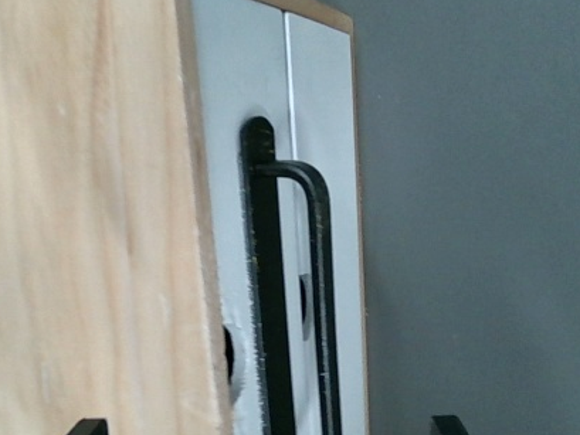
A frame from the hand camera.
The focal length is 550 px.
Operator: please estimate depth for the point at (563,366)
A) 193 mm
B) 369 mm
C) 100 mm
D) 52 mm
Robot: B) 369 mm
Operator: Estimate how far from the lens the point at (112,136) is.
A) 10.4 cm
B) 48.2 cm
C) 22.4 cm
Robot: C) 22.4 cm
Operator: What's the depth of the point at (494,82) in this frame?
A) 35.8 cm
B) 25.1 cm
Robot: A) 35.8 cm
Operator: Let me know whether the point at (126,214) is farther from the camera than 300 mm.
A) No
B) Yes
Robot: A) No
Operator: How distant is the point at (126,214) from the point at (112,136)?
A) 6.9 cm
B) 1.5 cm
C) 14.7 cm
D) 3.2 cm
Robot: D) 3.2 cm
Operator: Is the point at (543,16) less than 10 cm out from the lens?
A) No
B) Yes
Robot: A) No
